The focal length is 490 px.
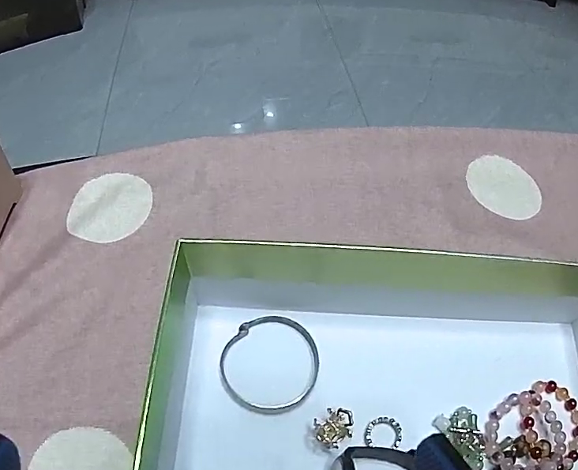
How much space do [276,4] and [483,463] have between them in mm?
1487

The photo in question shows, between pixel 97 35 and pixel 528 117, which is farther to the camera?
pixel 97 35

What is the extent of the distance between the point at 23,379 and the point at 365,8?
1.514m

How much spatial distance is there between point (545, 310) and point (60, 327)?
32.8 cm

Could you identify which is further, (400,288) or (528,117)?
(528,117)

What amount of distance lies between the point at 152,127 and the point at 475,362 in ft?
3.132

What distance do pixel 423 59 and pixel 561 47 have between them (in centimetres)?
64.4

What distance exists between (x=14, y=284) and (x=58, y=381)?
0.090 m

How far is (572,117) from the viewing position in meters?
1.212

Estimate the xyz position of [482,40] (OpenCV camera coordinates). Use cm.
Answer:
(63.8, -63.7, 140.2)

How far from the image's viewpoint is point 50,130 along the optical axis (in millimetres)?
1078

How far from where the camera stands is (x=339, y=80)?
1.200 meters

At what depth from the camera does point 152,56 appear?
1257mm

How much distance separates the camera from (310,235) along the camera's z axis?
0.348 m

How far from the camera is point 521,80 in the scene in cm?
129.0

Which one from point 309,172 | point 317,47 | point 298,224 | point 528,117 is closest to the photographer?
point 298,224

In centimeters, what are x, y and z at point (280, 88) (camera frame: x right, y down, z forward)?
(-1.3, -36.6, 117.4)

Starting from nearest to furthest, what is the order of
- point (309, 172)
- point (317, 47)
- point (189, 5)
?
1. point (309, 172)
2. point (317, 47)
3. point (189, 5)

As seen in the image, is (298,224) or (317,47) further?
(317,47)

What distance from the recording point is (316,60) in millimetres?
1254

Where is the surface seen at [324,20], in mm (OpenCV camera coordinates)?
(125, -661, 1392)

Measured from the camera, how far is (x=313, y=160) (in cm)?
38.7

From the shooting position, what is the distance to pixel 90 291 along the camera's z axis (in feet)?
1.026
